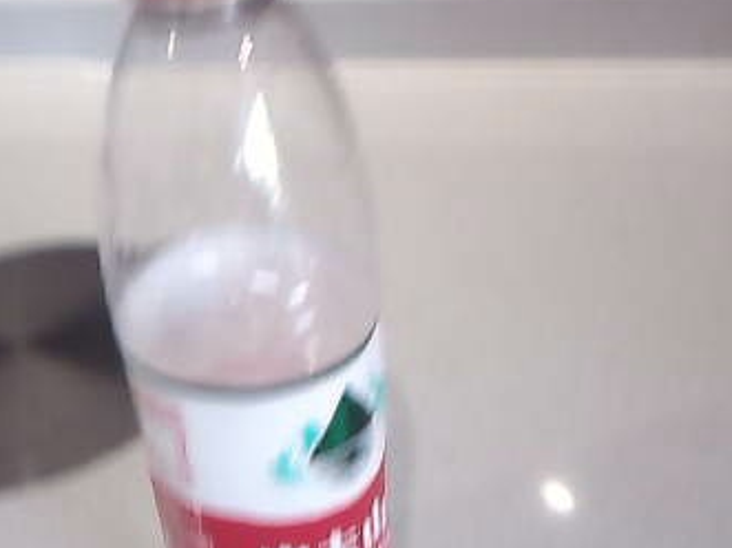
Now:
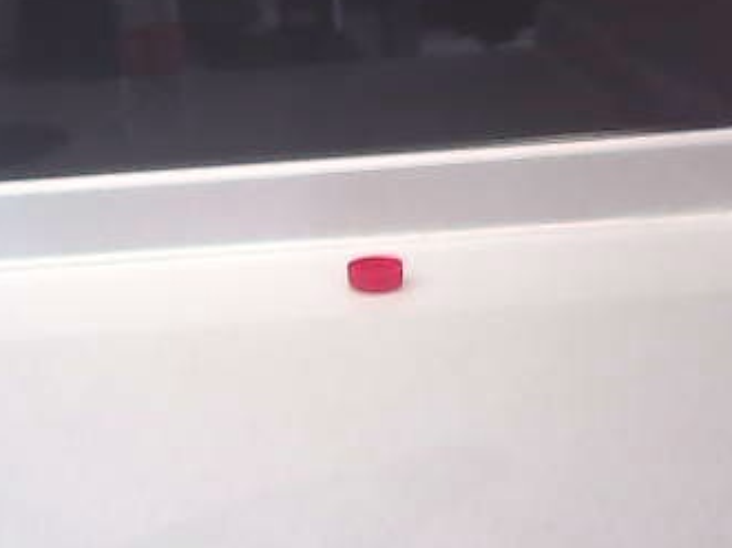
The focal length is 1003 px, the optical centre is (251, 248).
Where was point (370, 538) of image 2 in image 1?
out of view
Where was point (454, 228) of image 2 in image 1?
out of view
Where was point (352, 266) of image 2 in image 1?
out of view
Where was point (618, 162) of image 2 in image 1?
out of view
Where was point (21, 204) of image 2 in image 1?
[408, 14]
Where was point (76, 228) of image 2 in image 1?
[462, 42]
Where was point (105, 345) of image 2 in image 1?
[515, 186]
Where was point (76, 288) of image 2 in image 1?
[462, 109]
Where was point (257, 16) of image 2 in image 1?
out of view
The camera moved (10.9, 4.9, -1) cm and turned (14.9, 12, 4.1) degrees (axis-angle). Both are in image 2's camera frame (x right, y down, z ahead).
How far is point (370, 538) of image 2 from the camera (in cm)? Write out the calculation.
Match in image 1: out of view, so can't triangulate
Depth by eye ≈ 36.5 cm
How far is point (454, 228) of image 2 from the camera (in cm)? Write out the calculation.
Match in image 1: out of view, so can't triangulate
Depth by eye ≈ 67.5 cm
